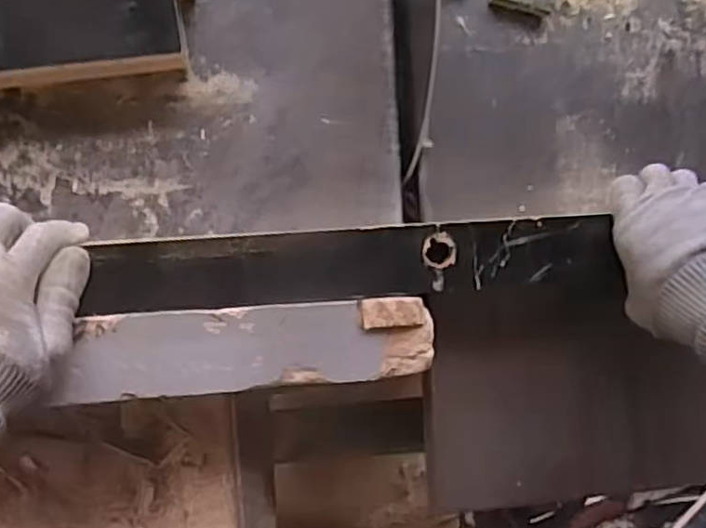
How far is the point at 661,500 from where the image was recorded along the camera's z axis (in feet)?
4.652

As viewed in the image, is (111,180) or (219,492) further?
(219,492)

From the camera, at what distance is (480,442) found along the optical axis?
0.557m

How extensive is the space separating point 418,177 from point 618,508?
1146 millimetres

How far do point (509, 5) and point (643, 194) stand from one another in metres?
0.175

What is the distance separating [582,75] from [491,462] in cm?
31.5

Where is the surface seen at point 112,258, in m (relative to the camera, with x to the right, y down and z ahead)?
(-0.159, -0.003, 0.439)

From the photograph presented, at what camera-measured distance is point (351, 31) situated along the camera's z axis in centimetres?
51.3

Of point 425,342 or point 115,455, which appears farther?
point 115,455

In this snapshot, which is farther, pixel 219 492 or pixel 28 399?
pixel 219 492

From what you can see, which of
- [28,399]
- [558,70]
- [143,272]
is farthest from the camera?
[558,70]

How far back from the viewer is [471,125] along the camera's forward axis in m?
0.544

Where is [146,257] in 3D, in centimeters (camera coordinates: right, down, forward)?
(-13.8, -0.4, 44.4)

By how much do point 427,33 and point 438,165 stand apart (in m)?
0.099

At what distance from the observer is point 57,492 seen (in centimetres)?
56.3

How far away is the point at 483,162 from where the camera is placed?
0.545m

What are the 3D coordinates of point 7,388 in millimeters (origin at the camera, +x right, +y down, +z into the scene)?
(-205, 74, 387)

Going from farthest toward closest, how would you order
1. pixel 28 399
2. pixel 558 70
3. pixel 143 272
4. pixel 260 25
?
pixel 558 70 → pixel 260 25 → pixel 143 272 → pixel 28 399

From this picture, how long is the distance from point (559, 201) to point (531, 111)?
7.4 cm

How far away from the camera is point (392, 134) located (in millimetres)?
524

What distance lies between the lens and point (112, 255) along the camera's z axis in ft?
1.440

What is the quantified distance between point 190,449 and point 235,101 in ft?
0.940

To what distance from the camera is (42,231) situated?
41.2 centimetres
